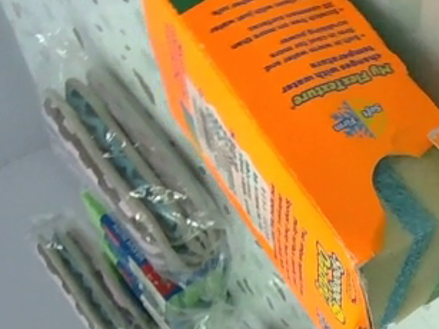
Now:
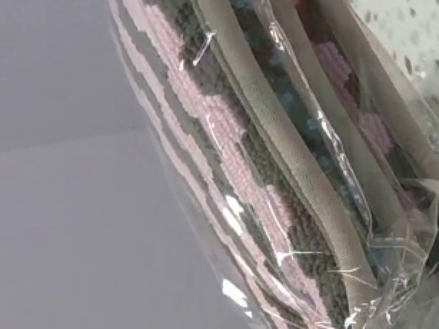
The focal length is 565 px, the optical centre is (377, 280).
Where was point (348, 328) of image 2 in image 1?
moved
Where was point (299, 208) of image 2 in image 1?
moved
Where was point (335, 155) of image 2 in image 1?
moved
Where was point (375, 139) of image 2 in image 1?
moved
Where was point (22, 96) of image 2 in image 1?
out of view
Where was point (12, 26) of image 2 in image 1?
out of view
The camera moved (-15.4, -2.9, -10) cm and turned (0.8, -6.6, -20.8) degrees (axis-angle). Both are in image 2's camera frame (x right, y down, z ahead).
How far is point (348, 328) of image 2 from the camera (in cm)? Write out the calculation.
In image 1: it moved, so can't triangulate
Estimated depth: about 13.6 cm
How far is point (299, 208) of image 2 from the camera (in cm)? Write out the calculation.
In image 1: it moved, so can't triangulate
Estimated depth: about 13.6 cm
